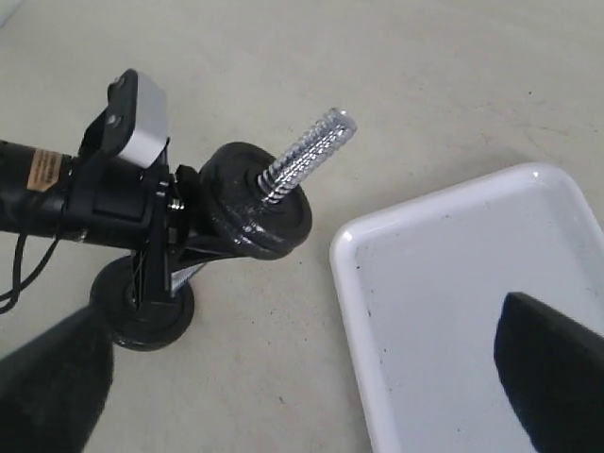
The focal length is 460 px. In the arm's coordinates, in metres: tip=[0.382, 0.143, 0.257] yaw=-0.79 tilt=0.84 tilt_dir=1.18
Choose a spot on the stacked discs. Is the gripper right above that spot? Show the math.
Stacked discs: at (250, 202)
Where the gripper would land: (434, 385)
Error right in the picture ≈ -0.083 m
Error up in the picture ≈ 0.099 m
Picture right, in the arm's axes = (cos(yaw), sin(yaw)) = (cos(-0.79), sin(-0.79)) = (0.704, -0.710)
Picture up, in the arm's axes = (-sin(yaw), cos(yaw)) = (0.710, 0.704)
Move = error right · picture right + error up · picture up = -0.083 · (0.704, -0.710) + 0.099 · (0.710, 0.704) = (0.012, 0.129) m
Goal = tip + move = (0.382, 0.143) + (0.012, 0.129) = (0.394, 0.272) m
Length of the move = √(0.012² + 0.129²) = 0.130 m
Lined up (within 0.02 m)? 0.130 ≥ 0.02, so no
